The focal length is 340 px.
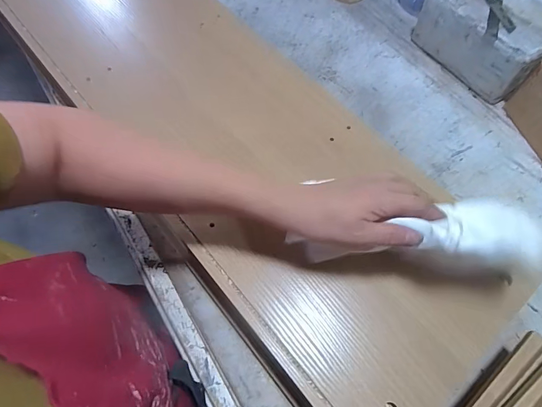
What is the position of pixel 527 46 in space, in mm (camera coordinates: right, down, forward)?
(385, -234, 497)

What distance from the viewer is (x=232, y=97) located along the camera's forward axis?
20.00 inches

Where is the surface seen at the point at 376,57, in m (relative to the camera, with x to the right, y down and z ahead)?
(0.198, -0.269, 0.633)

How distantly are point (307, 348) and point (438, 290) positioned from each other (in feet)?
0.502

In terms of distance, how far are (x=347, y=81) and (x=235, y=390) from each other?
513 mm

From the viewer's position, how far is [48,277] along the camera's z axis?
222mm

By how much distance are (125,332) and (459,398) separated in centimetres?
36.7

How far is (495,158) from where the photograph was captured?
531mm

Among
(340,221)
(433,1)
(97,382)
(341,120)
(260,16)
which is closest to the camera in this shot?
(97,382)

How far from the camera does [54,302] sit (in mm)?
215

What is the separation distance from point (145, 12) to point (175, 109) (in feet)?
0.722

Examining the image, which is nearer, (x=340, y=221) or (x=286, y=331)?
(x=340, y=221)

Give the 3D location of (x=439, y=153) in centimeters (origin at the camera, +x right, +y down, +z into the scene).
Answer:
(27.1, -7.9, 53.6)

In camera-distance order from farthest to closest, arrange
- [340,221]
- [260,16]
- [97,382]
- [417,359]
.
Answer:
[260,16] → [417,359] → [340,221] → [97,382]

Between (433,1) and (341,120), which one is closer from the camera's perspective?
(341,120)

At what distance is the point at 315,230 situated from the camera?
29.8 cm

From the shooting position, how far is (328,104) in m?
0.475

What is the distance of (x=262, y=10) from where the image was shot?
2.296 ft

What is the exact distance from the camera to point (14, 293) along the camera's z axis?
198mm

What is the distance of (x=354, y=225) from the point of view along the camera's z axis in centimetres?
29.2

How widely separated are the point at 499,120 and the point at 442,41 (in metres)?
0.172

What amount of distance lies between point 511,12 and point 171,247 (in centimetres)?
62.6

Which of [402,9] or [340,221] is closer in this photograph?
[340,221]
